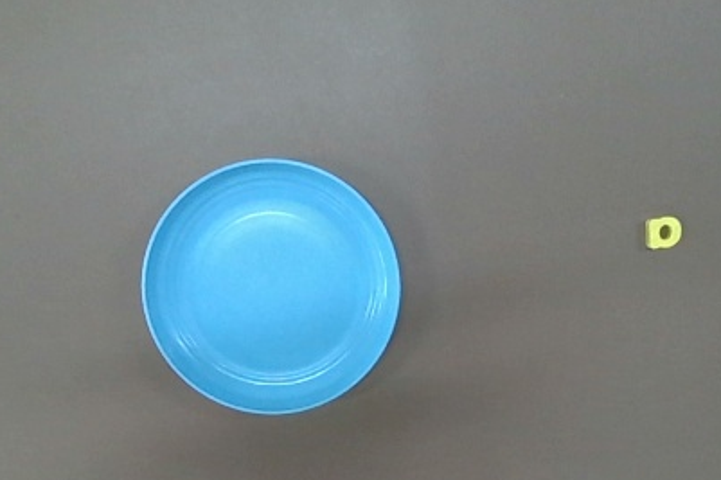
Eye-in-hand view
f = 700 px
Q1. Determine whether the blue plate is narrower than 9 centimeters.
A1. no

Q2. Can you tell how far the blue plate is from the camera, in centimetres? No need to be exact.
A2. approximately 55 centimeters

